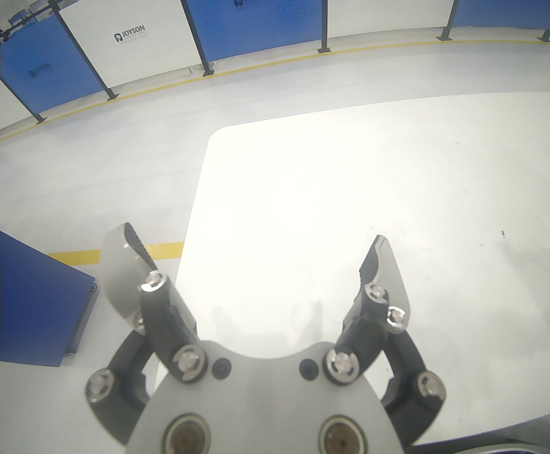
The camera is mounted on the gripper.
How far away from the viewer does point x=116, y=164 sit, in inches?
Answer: roughly 72.2 inches
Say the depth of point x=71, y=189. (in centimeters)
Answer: roughly 175.7 centimeters
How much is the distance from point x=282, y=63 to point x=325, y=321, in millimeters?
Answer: roughly 2970 millimeters
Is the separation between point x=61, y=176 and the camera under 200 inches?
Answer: yes
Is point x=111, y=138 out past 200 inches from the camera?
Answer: no
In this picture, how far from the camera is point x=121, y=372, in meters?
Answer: roughly 0.066 meters
